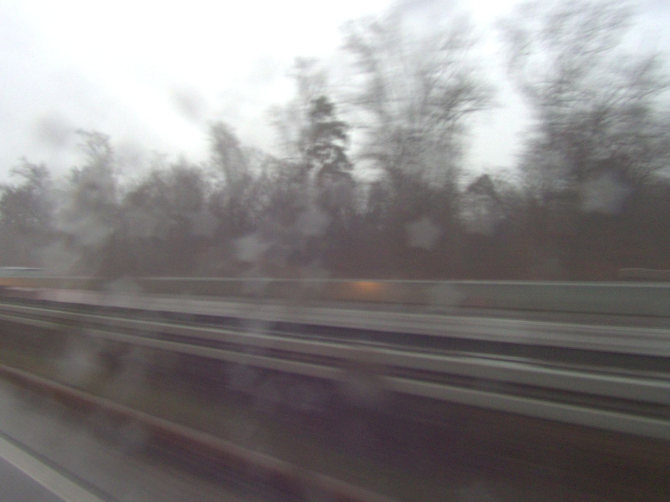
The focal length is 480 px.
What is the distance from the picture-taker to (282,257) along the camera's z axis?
4547 mm

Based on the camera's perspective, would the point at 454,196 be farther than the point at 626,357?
Yes

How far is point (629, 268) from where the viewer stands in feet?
9.92

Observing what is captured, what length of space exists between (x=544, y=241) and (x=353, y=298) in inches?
1146

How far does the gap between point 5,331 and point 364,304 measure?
28.5ft

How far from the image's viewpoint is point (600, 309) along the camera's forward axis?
3095 millimetres

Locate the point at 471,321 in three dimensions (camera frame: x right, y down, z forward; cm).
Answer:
(98, 50, 359)

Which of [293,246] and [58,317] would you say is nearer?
[293,246]

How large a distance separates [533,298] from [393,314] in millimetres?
1022

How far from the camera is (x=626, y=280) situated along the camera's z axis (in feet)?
10.3

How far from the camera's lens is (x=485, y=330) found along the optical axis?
3.92m

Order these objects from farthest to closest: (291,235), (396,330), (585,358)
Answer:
1. (291,235)
2. (396,330)
3. (585,358)

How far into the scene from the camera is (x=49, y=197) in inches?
2480

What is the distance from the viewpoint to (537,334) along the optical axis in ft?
11.8

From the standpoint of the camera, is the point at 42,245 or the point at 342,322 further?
the point at 42,245

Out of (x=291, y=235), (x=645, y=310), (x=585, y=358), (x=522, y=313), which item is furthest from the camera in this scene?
(x=291, y=235)

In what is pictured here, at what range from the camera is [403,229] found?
3808cm

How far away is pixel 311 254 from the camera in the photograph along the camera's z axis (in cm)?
419

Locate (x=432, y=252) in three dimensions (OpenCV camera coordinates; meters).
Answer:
(6.60, 0.14, 33.64)

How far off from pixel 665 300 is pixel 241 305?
347 centimetres

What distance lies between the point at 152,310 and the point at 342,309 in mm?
3566

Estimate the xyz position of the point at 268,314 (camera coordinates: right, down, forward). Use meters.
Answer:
(-0.66, 0.62, 4.65)

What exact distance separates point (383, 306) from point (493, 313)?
812 millimetres
